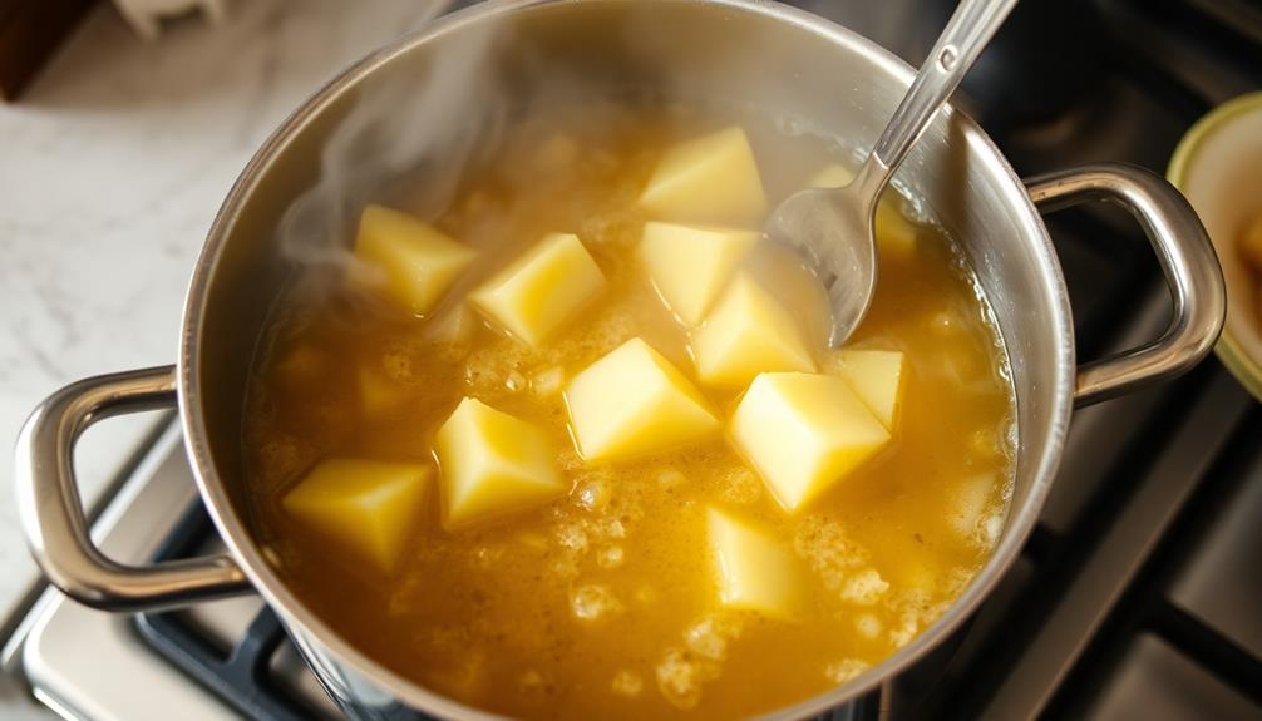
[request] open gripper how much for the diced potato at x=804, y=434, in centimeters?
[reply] Looks like 3.7 centimetres.
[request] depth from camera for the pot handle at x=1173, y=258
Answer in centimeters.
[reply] Its depth is about 47.3 centimetres.
